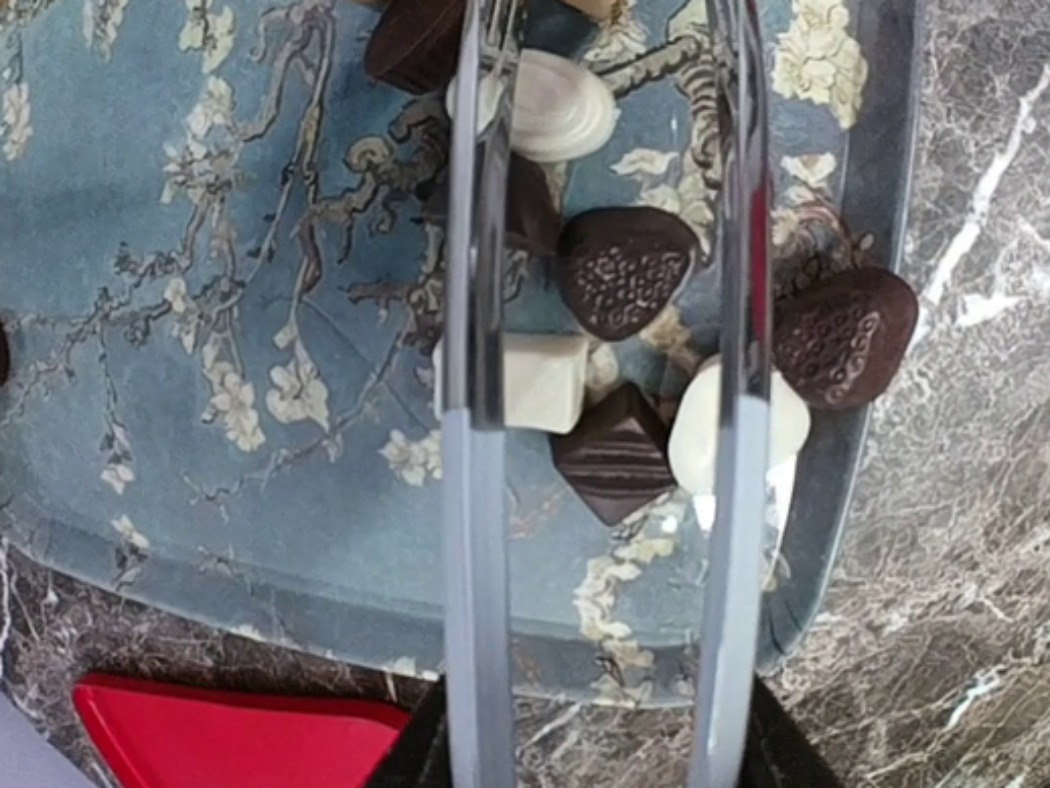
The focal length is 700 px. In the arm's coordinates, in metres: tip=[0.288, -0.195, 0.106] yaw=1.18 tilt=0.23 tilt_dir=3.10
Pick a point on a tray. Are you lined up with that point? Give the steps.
Tray: at (185, 185)
Where the gripper would land: (617, 495)
Gap right in the image ≈ -0.118 m
Gap up in the image ≈ 0.080 m
Image right, in the arm's axes = (cos(yaw), sin(yaw)) = (cos(1.18), sin(1.18)) = (0.381, 0.925)
Image up, in the arm's axes = (-sin(yaw), cos(yaw)) = (-0.925, 0.381)
Move = gap right × image right + gap up × image up = -0.118 × (0.381, 0.925) + 0.080 × (-0.925, 0.381) = (-0.119, -0.079) m
Goal = tip + move = (0.288, -0.195) + (-0.119, -0.079) = (0.169, -0.274) m
Length of the move = √((-0.119)² + (-0.079)²) = 0.143 m
Lined up (within 0.02 m)? 0.143 ≥ 0.02, so no
